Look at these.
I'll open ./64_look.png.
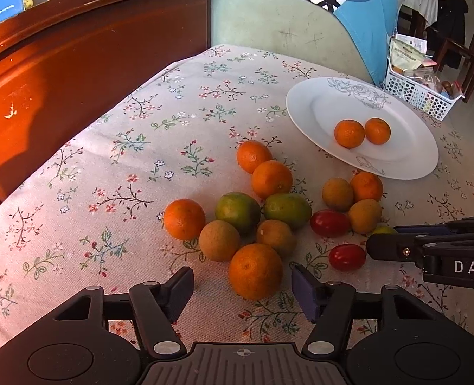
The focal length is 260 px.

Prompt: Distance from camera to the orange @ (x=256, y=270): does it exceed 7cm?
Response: Yes

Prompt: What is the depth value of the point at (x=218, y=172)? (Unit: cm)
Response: Approx. 23.7cm

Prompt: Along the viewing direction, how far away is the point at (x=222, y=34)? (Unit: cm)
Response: Approx. 44.3cm

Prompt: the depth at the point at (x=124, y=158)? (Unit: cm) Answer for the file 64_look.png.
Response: Approx. 24.6cm

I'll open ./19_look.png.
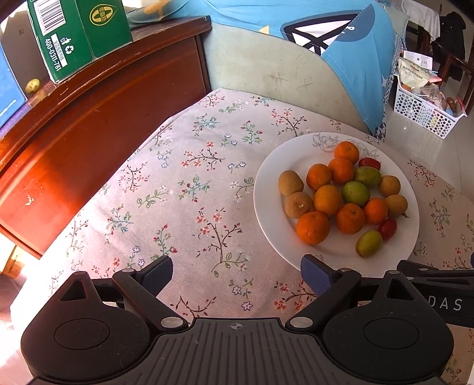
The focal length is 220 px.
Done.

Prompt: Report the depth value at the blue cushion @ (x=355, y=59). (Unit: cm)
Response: Approx. 21.3cm

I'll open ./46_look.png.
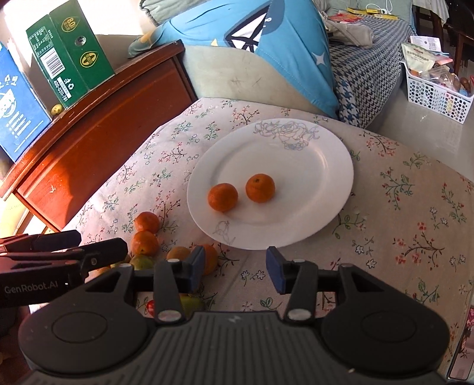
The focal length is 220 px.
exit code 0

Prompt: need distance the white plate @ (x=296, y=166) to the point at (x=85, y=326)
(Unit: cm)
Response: Approx. 25.8cm

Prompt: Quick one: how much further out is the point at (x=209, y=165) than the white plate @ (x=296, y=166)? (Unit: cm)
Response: Approx. 4.1cm

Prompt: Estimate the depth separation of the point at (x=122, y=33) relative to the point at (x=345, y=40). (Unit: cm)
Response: Approx. 16.2cm

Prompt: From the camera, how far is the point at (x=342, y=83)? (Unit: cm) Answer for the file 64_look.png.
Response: Approx. 34.3cm

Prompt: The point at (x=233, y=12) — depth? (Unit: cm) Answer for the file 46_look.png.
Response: Approx. 25.2cm

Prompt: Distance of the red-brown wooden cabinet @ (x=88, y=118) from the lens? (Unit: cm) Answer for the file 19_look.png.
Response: Approx. 23.5cm

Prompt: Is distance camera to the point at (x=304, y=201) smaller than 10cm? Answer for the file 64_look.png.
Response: No

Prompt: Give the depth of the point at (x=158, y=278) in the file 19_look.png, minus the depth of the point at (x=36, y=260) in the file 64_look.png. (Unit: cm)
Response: -5.0cm

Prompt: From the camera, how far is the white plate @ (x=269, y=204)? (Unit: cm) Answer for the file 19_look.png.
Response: Approx. 23.4cm

